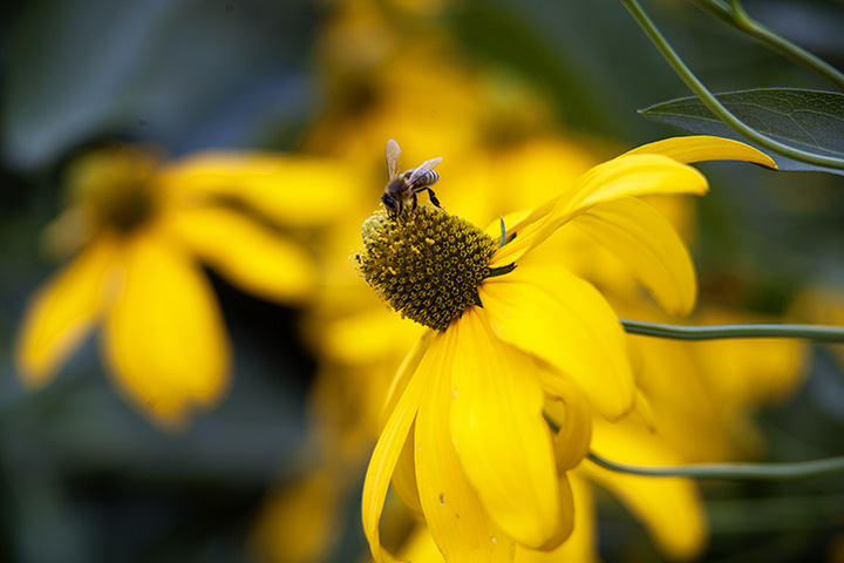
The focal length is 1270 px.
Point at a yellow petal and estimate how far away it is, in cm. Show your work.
Position in the image: (503, 432)
Endpoints: (468, 310), (536, 547)
Span in the image = sqrt((536 - 468)^2 + (547 - 310)^2) = 247 px
True span: about 3.4 cm
Depth = focal length * true span / span in the image = 1270 * 3.4 / 247 = 17.5 cm
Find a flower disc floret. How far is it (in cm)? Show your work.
Position in the image: (424, 263)
Endpoints: (363, 242), (480, 282)
Span in the image = sqrt((480 - 363)^2 + (282 - 242)^2) = 124 px
True span: about 2.1 cm
Depth = focal length * true span / span in the image = 1270 * 2.1 / 124 = 21.5 cm
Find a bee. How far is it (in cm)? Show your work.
Position in the image: (407, 181)
Endpoints: (396, 216), (397, 143)
Span in the image = sqrt((397 - 396)^2 + (216 - 143)^2) = 73 px
True span: about 1.3 cm
Depth = focal length * true span / span in the image = 1270 * 1.3 / 73 = 22.6 cm
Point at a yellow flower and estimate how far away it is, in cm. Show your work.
Position in the image: (517, 352)
Endpoints: (383, 560), (665, 141)
Span in the image = sqrt((665 - 383)^2 + (560 - 141)^2) = 505 px
True span: about 7.2 cm
Depth = focal length * true span / span in the image = 1270 * 7.2 / 505 = 18.1 cm
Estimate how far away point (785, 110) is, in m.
0.170
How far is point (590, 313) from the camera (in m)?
0.174
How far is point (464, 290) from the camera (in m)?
0.208
